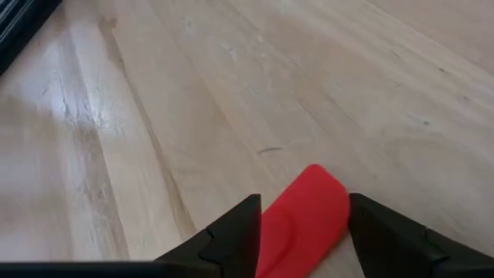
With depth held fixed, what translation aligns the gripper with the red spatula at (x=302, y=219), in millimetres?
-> Left: 1 millimeter, down: 2 millimeters.
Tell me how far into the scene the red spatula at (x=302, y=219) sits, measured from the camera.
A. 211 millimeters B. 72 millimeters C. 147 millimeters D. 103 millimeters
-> D. 103 millimeters
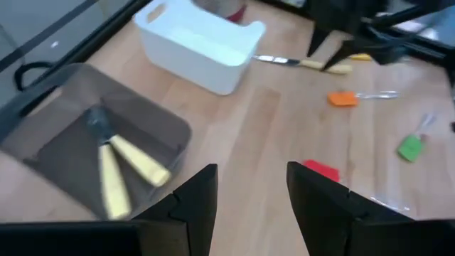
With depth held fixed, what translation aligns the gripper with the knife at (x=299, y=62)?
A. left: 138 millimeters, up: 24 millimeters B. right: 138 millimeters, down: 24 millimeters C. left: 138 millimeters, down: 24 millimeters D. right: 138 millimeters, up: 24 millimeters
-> D. right: 138 millimeters, up: 24 millimeters
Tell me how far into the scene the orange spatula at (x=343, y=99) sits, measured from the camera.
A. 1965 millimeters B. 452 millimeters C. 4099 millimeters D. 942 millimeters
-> B. 452 millimeters
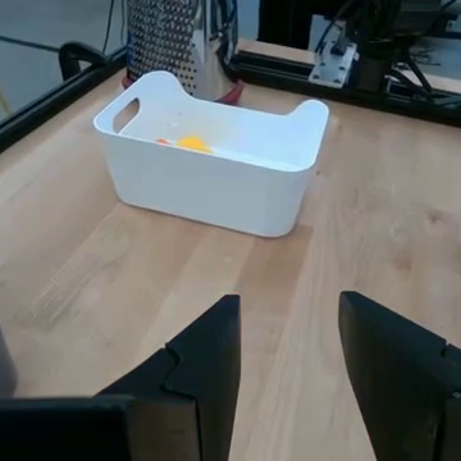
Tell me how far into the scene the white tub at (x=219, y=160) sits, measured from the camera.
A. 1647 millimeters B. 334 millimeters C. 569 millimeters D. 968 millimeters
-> B. 334 millimeters
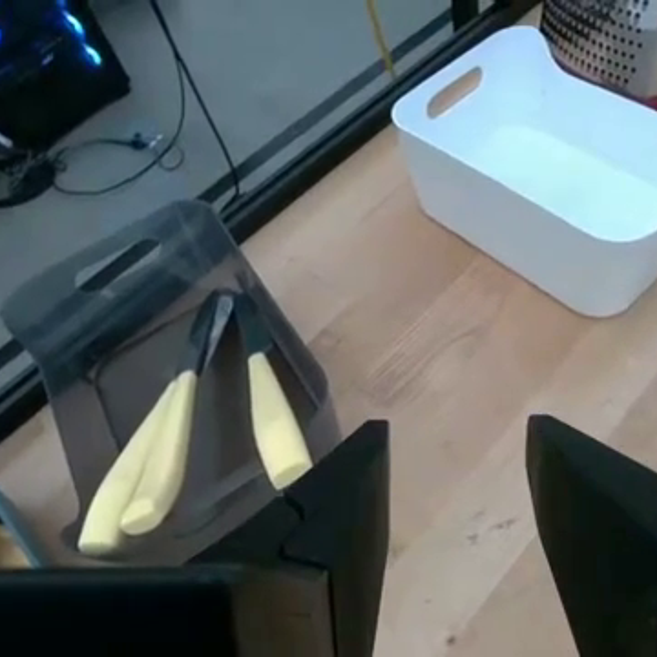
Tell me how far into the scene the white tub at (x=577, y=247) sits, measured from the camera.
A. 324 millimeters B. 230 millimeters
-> A. 324 millimeters
